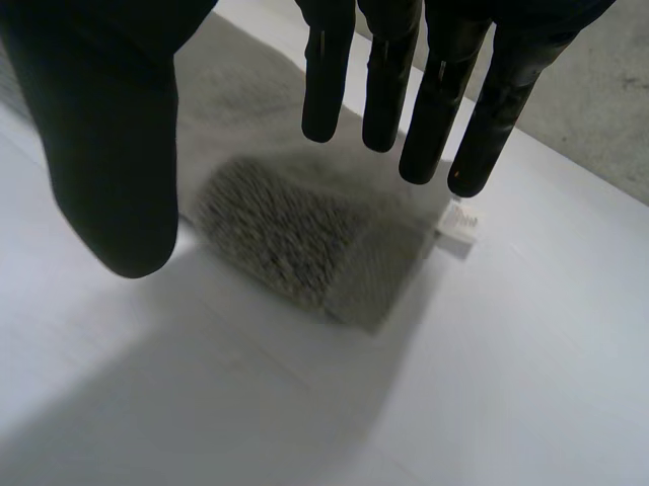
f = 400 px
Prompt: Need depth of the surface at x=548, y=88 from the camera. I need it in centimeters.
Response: 51.6cm.

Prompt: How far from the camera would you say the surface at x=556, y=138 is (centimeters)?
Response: 53.4cm.

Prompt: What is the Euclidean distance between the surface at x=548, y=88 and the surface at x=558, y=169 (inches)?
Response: 4.6in.

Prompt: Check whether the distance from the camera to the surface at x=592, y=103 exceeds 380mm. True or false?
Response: True.

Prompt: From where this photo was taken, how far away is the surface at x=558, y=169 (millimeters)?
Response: 483mm.

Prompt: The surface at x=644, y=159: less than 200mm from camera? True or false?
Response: False.

